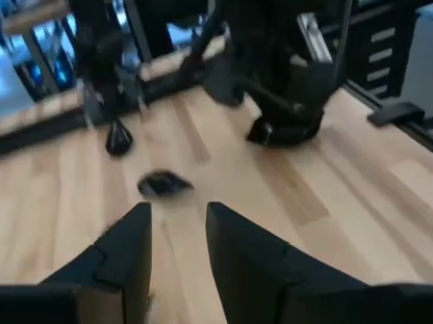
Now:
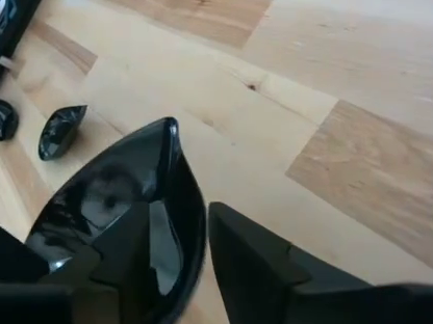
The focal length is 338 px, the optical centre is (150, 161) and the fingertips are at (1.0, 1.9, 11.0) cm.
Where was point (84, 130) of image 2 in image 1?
[178, 199]
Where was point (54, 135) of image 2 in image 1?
[154, 183]
